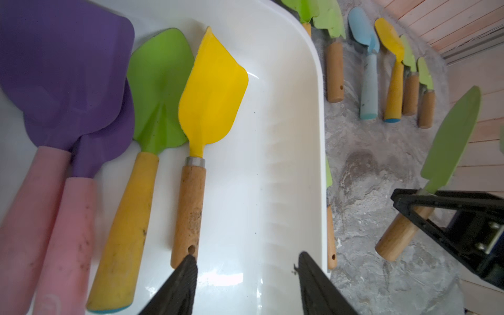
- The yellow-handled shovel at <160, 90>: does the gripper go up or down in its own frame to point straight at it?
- In the gripper's own frame, pointing straight at the yellow-handled shovel at <160, 90> requires the gripper to move up.
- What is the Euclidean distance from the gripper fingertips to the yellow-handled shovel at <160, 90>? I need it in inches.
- Measured from the fingertips, the yellow-handled shovel at <160, 90> is 5.9 in away.
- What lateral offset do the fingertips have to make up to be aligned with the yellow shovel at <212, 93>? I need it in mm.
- The lateral shift required before the jaws line up with the yellow shovel at <212, 93> is 32 mm left.
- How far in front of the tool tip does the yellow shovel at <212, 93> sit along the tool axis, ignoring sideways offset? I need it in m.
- Looking down the gripper's axis, the fingertips are behind the yellow shovel at <212, 93> by 0.110 m.
